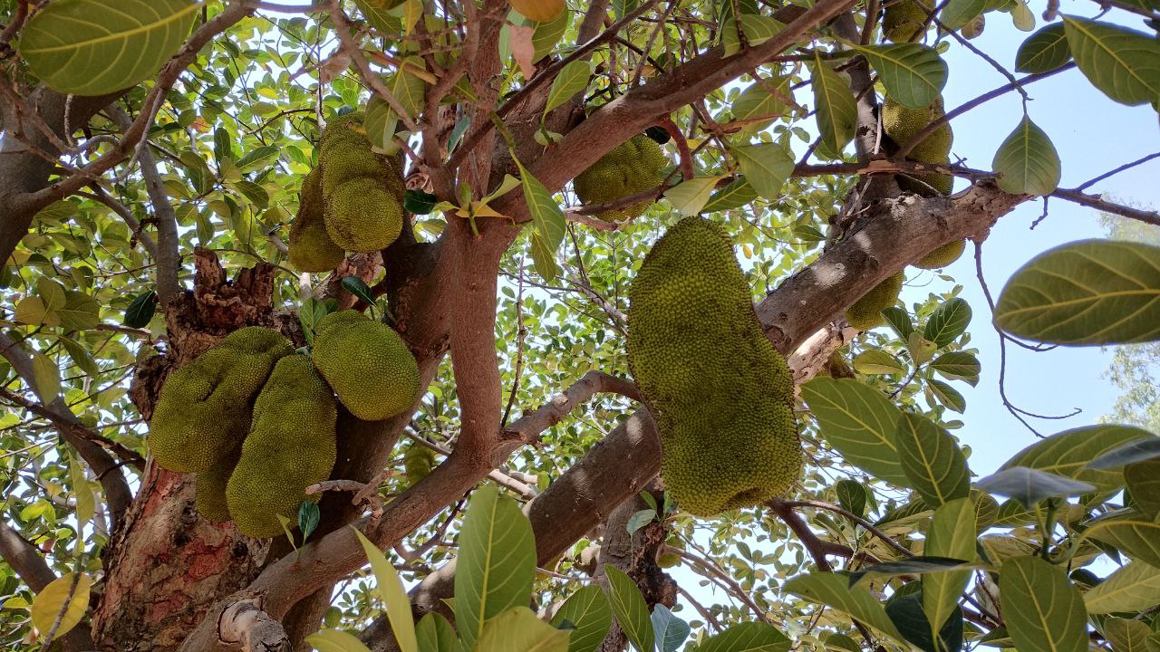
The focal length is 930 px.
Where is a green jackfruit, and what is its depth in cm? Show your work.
Pixel: (711, 375)
Edge pixels: (674, 226), (744, 504)
Span in the image = √((744 - 674)² + (504 - 226)²) = 287 px
Real span ≈ 37.0 cm
Distance = focal length × real span / span in the image = 930 × 37.0 / 287 = 119.9 cm
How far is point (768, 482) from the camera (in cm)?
110.3
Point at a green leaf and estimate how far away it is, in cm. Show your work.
Pixel: (492, 561)
Edge pixels: (468, 648), (502, 495)
Span in the image = √((502 - 468)² + (648 - 495)²) = 157 px
Real span ≈ 13.3 cm
Distance = focal length × real span / span in the image = 930 × 13.3 / 157 = 78.8 cm
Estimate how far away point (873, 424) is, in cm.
89.1
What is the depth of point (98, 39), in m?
0.776
